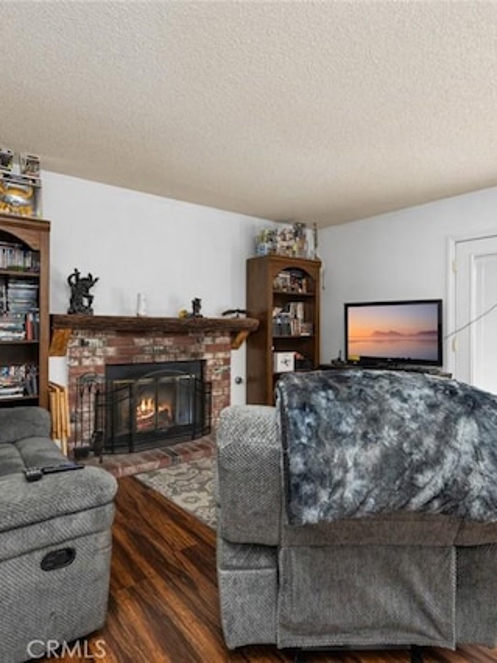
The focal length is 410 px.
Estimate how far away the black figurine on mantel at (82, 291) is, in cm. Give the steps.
Edge pixels: (78, 268), (78, 314)
Physical size: about 35.7 cm
Size in the image = 314 - 268 = 46 px
Depth = focal length * physical size / size in the image = 410 * 35.7 / 46 = 318.2 cm
